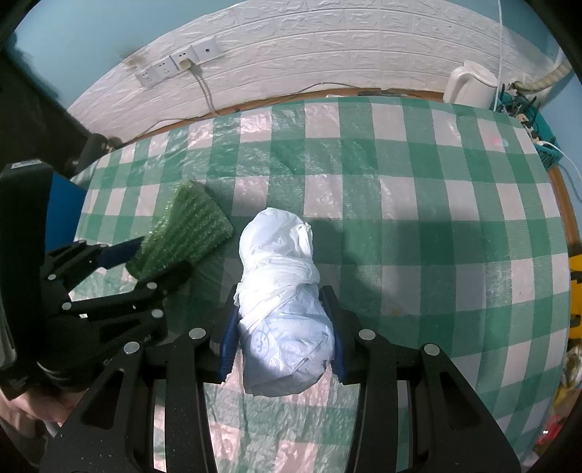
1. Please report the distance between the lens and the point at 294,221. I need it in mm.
The camera is 117 mm from the point at 294,221.
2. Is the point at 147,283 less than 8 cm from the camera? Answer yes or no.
No
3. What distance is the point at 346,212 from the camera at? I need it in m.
About 0.160 m from the camera.
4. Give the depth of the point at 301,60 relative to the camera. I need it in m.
Around 0.534 m.
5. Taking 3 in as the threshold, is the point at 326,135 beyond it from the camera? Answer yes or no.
Yes
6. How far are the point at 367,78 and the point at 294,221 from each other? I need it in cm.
About 72.9 cm.
